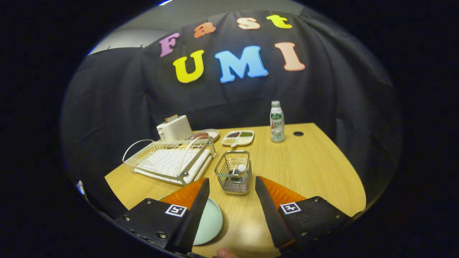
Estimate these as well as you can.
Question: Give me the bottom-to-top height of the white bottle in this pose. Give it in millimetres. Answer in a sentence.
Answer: Its top is 192 mm up.

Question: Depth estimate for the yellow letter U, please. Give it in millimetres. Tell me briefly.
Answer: Roughly 768 mm from the viewpoint.

